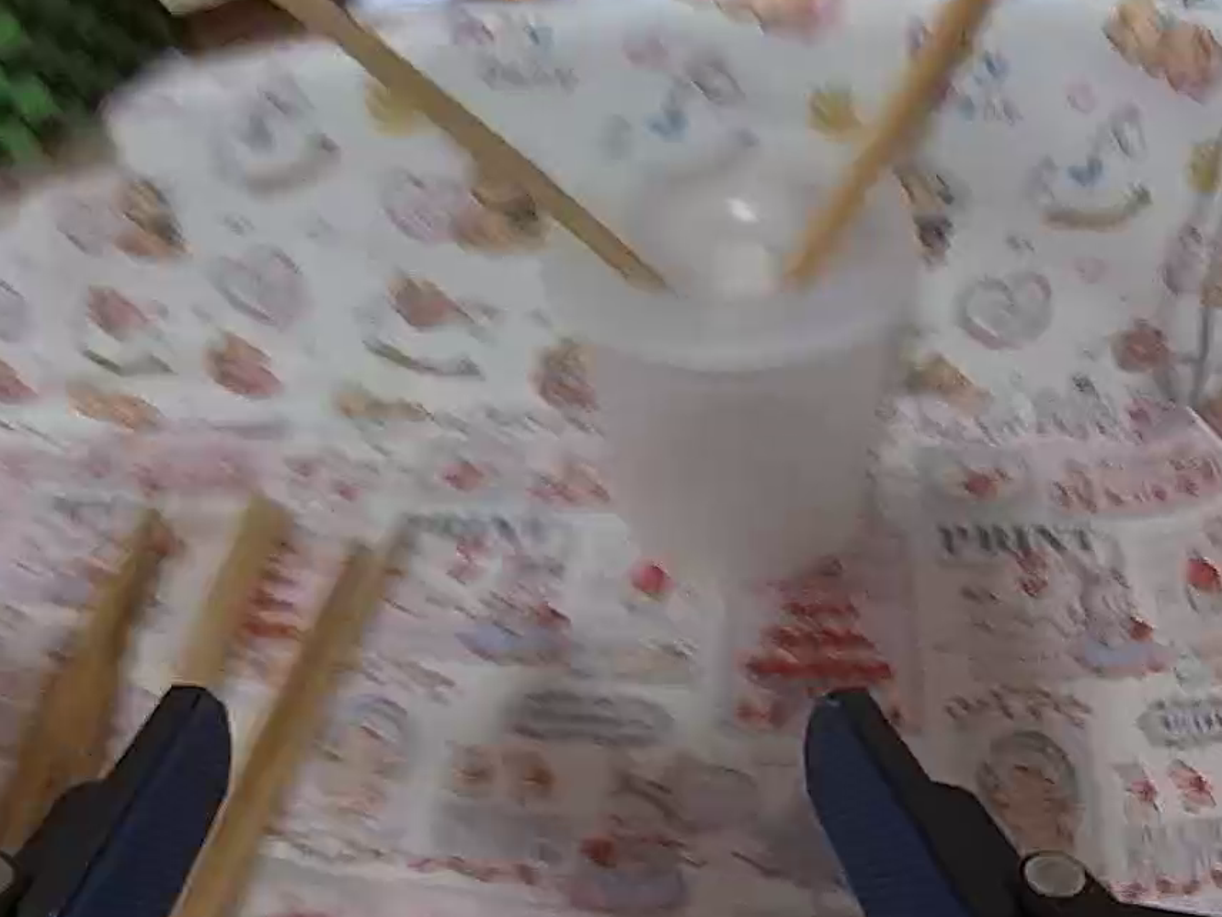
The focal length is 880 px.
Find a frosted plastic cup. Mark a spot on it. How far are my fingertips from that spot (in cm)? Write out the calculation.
Where the fingertips would meet: at (526, 704), depth ≈ 12.9 cm
Frosted plastic cup: at (743, 397), depth ≈ 19.0 cm
Ahead = object depth − fingertip depth = 19.0 − 12.9 = 6.1 cm
Right of the fingertips ≈ 4.9 cm
Down from the fingertips ≈ -5.1 cm
Distance = √(ahead² + right² + down²) = √(6.1² + 4.9² + (-5.1)²) = 9.3 cm
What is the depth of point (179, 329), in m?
0.324
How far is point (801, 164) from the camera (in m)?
0.240
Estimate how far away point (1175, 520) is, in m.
0.220
